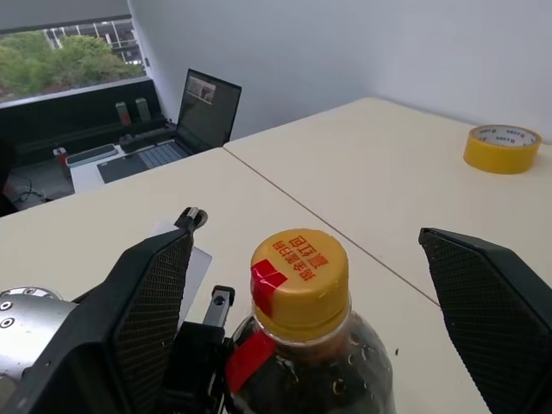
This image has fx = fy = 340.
distance point column 472, row 368 and the yellow cap at column 299, row 272
Measure in m.
Answer:
0.046 m
Give me the depth of the yellow cap at column 299, row 272. Measure in m.
Answer:
0.087 m
Which has the larger distance to the camera, point column 178, row 294 or point column 136, row 301?
Answer:
point column 178, row 294
What's the distance to point column 327, row 277 from the camera position, in m?
Answer:
0.087 m
Along the viewing direction, how far away is point column 472, row 368, in m?
Answer:
0.080 m
Please tell me the depth of point column 384, row 382 as seen from the camera. Measure in m.
Answer:
0.113 m
